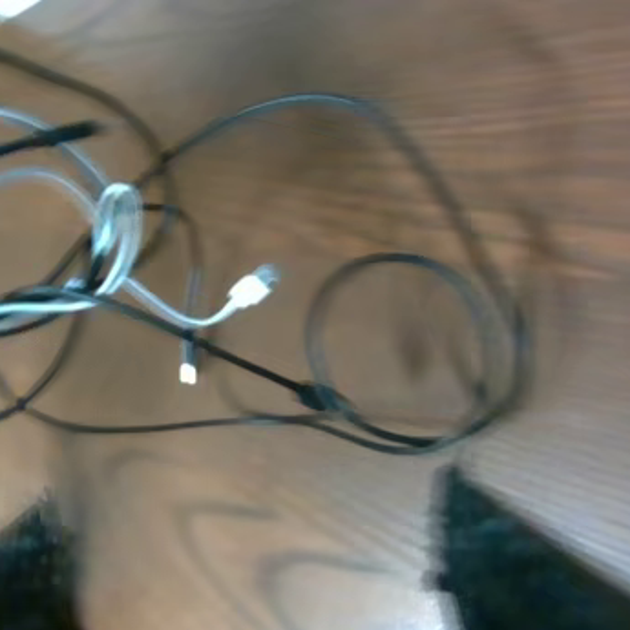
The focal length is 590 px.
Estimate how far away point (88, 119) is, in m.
0.691
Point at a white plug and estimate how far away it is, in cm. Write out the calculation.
Pixel: (251, 289)
Edges: (235, 305), (274, 267)
Size in pixels = √((274 - 235)² + (305 - 267)²) = 54 px
Physical size ≈ 4.1 cm
Depth = focal length · physical size / size in pixels = 590 · 4.1 / 54 = 44.8 cm
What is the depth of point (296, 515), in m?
0.390
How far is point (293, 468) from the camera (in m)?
0.398
